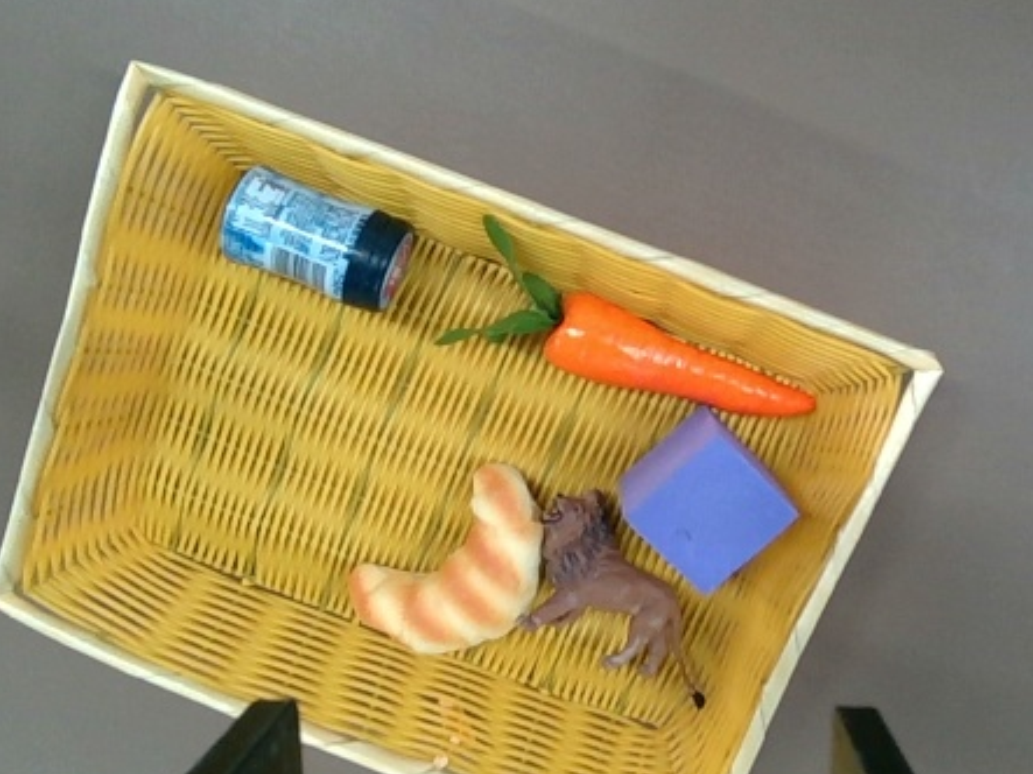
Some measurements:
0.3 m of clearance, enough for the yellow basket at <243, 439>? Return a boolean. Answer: false
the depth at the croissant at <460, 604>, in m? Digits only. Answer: 0.471
